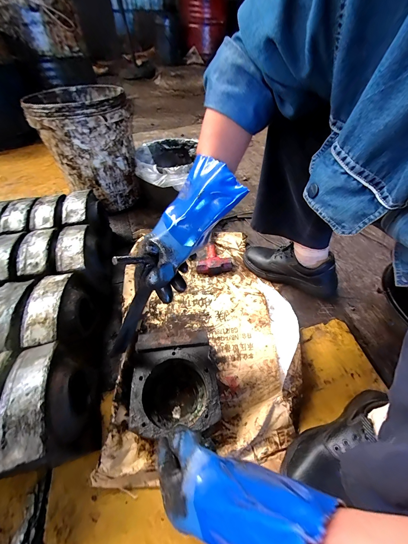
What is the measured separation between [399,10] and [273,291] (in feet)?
1.721

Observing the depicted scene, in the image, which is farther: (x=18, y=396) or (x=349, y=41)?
(x=18, y=396)

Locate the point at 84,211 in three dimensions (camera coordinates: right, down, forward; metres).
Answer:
(-0.318, -0.161, 0.591)

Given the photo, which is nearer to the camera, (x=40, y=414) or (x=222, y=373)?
(x=40, y=414)

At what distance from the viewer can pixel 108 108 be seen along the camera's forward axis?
0.617 metres

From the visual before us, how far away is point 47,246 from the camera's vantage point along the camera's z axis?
509 millimetres

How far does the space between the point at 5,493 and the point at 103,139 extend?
817 mm

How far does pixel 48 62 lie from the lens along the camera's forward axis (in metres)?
1.096

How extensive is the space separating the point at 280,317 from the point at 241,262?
211mm

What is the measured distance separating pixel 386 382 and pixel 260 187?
0.505 metres

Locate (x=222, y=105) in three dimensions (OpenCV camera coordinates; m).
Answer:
(0.024, -0.218, 0.291)

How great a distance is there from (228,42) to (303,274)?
1.590 ft

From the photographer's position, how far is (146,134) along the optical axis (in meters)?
1.238

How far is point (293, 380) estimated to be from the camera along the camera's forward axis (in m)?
0.460

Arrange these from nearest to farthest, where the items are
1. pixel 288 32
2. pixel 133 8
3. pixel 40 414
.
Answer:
pixel 288 32
pixel 40 414
pixel 133 8

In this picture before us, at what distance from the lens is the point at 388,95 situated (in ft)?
0.580

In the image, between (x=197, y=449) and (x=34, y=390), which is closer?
(x=197, y=449)

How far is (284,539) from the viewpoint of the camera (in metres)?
0.156

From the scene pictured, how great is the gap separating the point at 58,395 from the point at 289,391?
409 mm

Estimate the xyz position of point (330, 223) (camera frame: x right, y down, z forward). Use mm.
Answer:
(146, -56, 257)

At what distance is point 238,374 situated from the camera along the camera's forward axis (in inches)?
19.20

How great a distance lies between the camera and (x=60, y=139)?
2.088 feet

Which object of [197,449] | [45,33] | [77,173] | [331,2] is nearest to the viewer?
[331,2]
